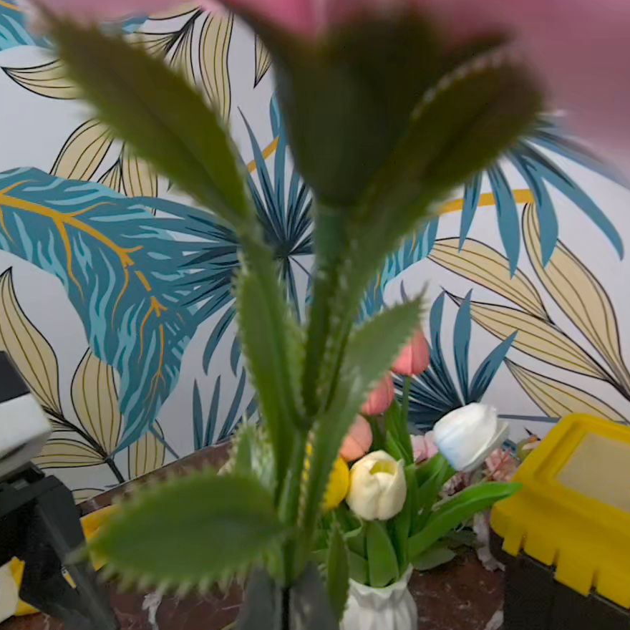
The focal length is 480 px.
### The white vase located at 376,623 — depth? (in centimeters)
approximately 35.3 cm

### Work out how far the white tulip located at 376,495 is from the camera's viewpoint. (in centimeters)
approximately 27.4 cm

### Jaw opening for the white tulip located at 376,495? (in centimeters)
approximately 3.2 cm

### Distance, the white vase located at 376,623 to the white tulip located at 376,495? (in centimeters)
approximately 14.1 cm

